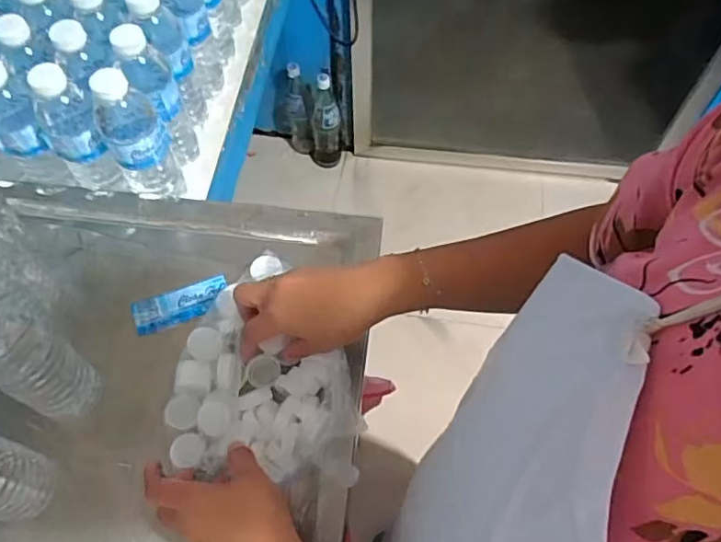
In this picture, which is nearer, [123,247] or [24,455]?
[24,455]

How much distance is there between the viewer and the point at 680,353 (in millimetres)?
232

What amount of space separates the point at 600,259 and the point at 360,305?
0.18 metres

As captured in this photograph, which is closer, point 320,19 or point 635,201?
point 635,201

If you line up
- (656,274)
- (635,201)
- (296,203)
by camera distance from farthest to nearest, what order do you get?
1. (296,203)
2. (635,201)
3. (656,274)

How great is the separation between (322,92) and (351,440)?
1.26 metres

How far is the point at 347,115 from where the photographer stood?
166.5 centimetres

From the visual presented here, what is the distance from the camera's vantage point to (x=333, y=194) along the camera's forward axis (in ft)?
5.61

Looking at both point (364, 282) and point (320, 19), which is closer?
point (364, 282)

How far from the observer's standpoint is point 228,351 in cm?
52.6

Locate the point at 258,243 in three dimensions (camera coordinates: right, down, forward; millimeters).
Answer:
(-106, -28, 603)

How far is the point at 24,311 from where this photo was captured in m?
0.55

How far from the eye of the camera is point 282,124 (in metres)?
1.77

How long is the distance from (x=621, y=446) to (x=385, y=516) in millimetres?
1354

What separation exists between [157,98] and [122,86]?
0.06 m

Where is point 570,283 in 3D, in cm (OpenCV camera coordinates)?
(11.1, 0.7, 30.6)

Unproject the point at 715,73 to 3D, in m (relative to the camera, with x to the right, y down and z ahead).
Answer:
(0.826, -0.456, 1.383)

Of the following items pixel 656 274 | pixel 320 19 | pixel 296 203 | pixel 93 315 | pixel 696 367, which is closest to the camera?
pixel 696 367

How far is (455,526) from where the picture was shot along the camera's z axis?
0.31 meters

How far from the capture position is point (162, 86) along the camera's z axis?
599mm

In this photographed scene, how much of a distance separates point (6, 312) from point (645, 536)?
0.56 metres

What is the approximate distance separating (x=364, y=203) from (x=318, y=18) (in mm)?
514

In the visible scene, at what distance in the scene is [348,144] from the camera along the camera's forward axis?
173.7cm
